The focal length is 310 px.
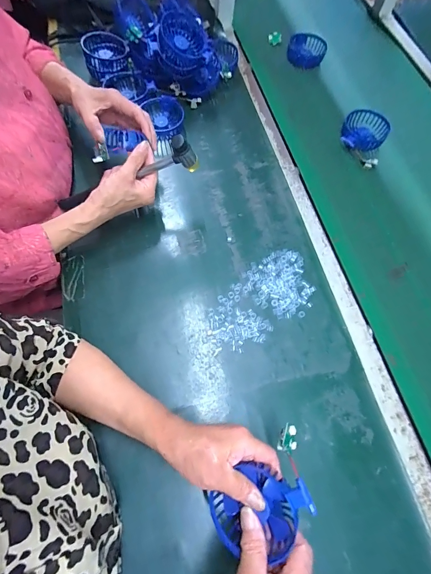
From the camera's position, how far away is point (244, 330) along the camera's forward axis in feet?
1.505

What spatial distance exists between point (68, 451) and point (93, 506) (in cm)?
5.4

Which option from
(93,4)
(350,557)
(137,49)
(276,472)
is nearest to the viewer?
(276,472)

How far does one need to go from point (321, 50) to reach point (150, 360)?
78.4 centimetres

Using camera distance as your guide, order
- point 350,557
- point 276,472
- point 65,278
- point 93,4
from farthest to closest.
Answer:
1. point 93,4
2. point 65,278
3. point 350,557
4. point 276,472

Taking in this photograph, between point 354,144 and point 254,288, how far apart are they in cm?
38.3

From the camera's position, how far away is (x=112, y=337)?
453 millimetres

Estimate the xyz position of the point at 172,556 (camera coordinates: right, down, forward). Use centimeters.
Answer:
(-4.9, 30.3, 34.4)

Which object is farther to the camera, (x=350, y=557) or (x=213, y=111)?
(x=213, y=111)

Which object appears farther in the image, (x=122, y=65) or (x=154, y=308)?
(x=122, y=65)

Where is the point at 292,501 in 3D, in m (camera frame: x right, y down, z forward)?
(0.073, 0.208, 0.303)

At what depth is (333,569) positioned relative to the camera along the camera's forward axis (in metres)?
0.367

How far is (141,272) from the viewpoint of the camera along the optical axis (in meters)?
0.488

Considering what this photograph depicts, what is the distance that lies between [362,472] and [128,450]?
297mm

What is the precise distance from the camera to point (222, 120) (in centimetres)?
62.4

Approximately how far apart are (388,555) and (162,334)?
0.383 meters

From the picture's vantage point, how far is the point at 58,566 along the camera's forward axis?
21.7cm

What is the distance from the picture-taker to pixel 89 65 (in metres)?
0.619

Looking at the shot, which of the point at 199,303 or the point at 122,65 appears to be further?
the point at 122,65

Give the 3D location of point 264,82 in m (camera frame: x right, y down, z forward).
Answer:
(0.124, -0.531, 0.802)

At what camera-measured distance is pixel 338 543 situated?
375 mm

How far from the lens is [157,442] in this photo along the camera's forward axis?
327 millimetres

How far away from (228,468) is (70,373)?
0.208 meters
